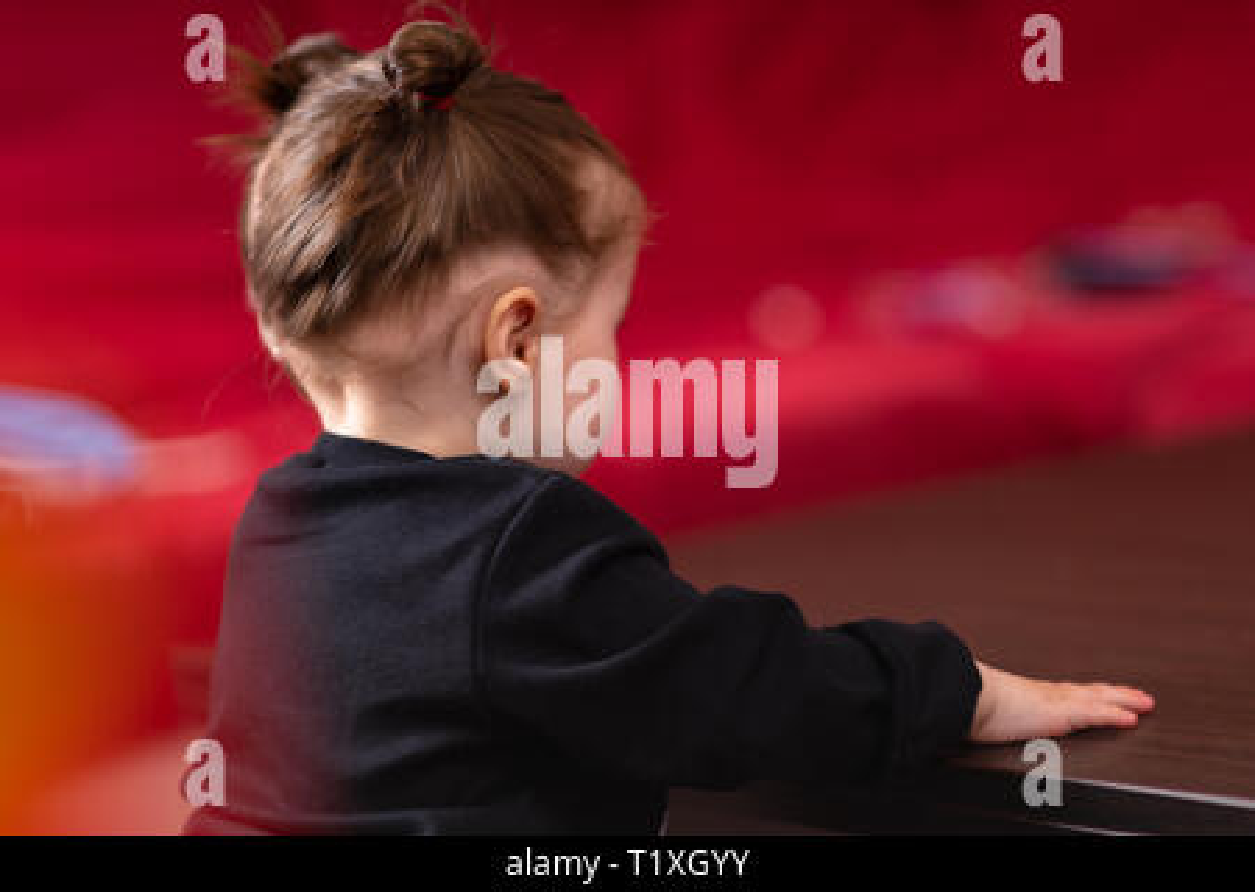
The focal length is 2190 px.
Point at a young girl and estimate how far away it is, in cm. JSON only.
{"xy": [483, 556], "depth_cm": 91.8}
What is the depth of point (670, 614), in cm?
92.1
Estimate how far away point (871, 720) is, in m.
0.933
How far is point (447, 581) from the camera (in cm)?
92.0
